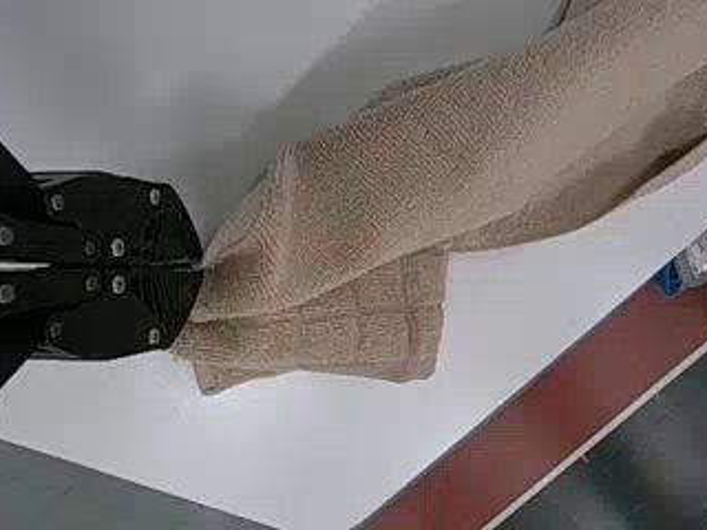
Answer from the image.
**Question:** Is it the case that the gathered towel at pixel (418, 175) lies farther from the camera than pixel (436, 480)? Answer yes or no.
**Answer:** No.

